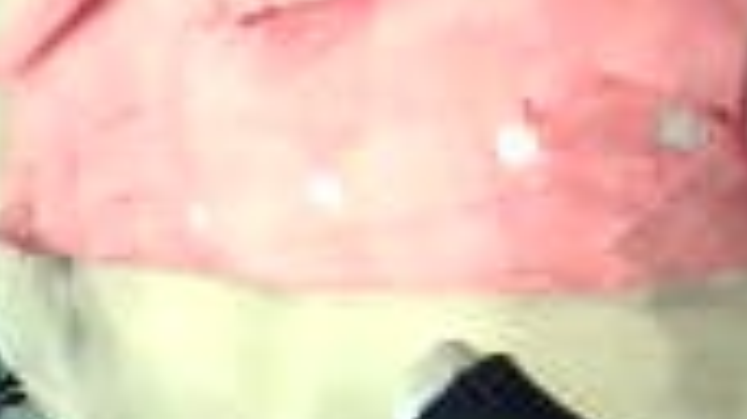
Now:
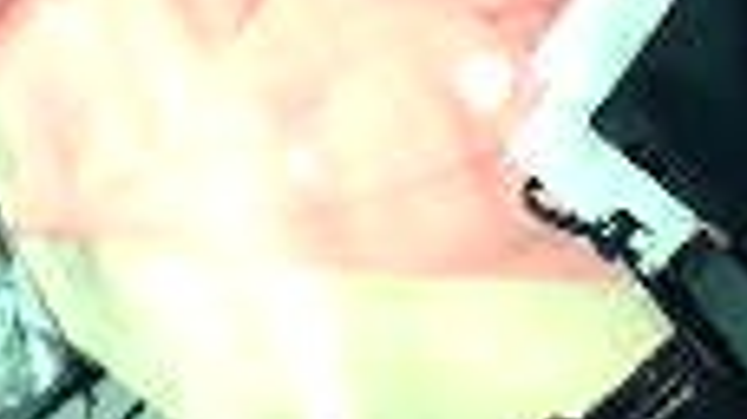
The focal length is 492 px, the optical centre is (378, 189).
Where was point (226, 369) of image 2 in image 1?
out of view
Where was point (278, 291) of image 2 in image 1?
[318, 360]
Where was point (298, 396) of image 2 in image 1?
out of view
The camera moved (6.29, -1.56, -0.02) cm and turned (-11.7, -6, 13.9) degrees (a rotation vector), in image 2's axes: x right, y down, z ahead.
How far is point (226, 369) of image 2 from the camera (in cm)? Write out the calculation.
In image 1: out of view, so can't triangulate
Estimated depth ≈ 35.2 cm
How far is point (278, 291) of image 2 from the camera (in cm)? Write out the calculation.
In image 1: (318, 360)
Lens distortion: small
With the camera's turn undone = (318, 360) rotated by (11.7, 6, -13.9) degrees = (400, 257)
Shift in x = 400 - 278 = 122 px
Pixels from centre = 400 - 378 = 22 px
Depth = (focal length · move right - pixels from centre · move ahead) / shift = (492 · 6.29 - 22 · (-0.02)) / 122 = (3094.68 - (-0.44)) / 122 = 3095.12 / 122 = 25.4 cm
